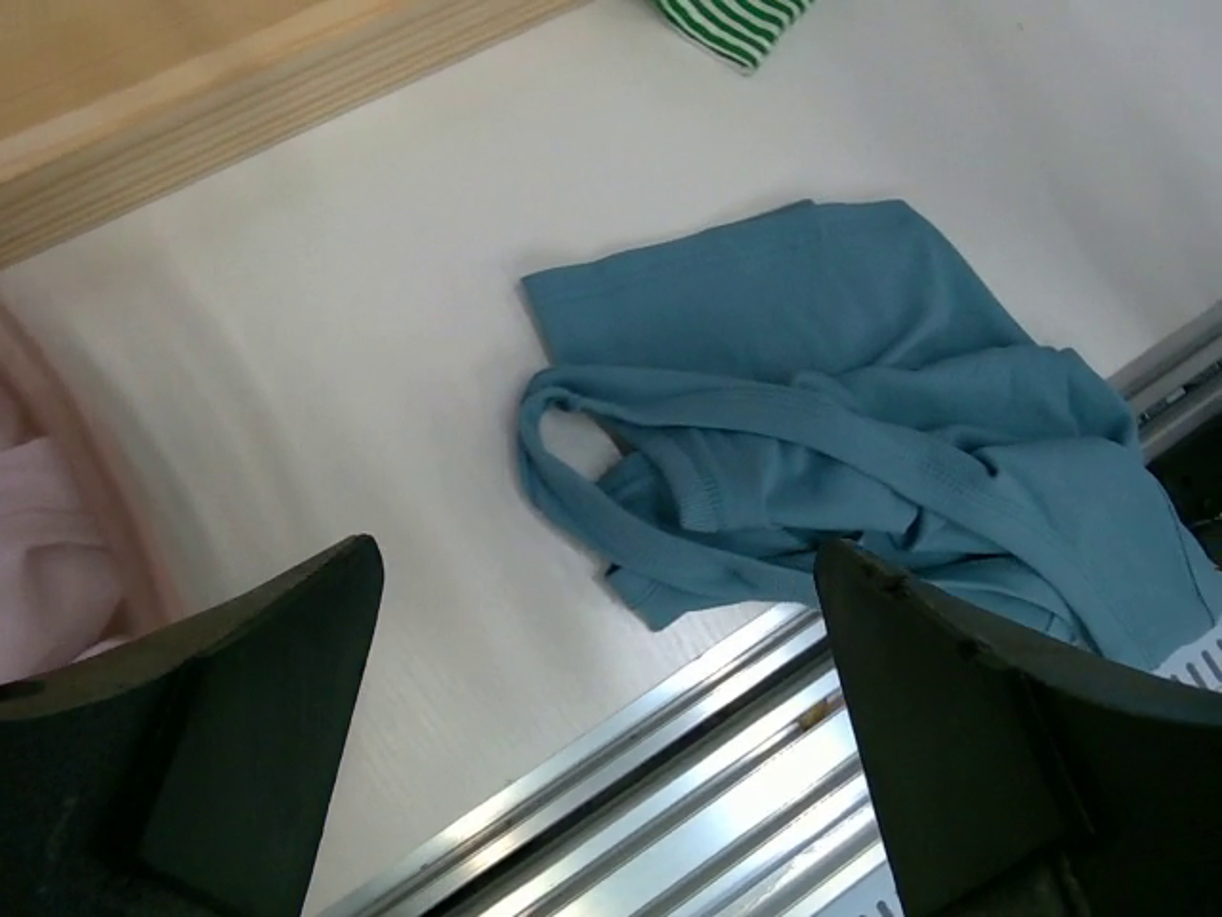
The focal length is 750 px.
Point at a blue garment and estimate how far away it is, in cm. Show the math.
Pixel: (808, 373)
Opposite edges: (526, 394), (1137, 444)
Size in the image = sqrt((1137 - 526)**2 + (444 - 394)**2) = 613 px
Actual size ~ 29.0 cm
Depth = focal length * actual size / size in the image = 750 * 29.0 / 613 = 35.5 cm
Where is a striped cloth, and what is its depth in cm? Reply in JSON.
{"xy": [739, 29], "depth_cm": 38.3}
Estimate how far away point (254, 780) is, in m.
0.096
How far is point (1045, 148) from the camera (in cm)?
40.1
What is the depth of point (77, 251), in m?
0.339
